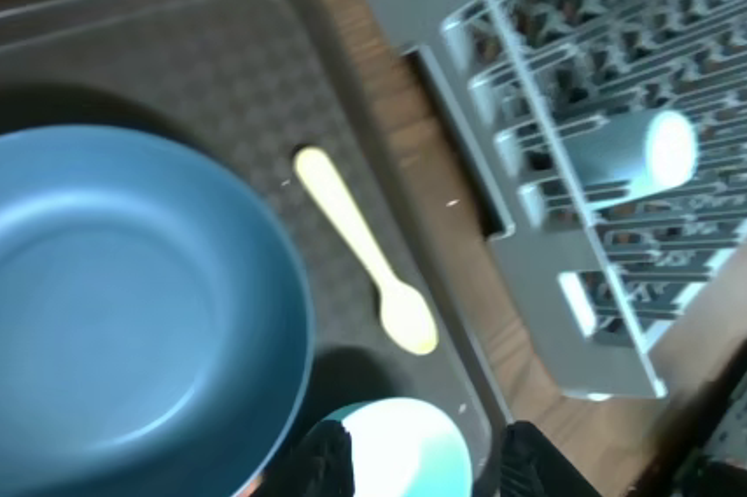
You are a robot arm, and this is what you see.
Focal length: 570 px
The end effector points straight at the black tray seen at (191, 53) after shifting 137 millimetres left and 29 millimetres up.
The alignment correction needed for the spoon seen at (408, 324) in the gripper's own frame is 9 millimetres left and 151 millimetres down.
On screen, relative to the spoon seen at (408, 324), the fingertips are lower.
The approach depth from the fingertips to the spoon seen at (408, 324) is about 264 millimetres.
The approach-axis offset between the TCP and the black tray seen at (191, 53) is 281 millimetres.
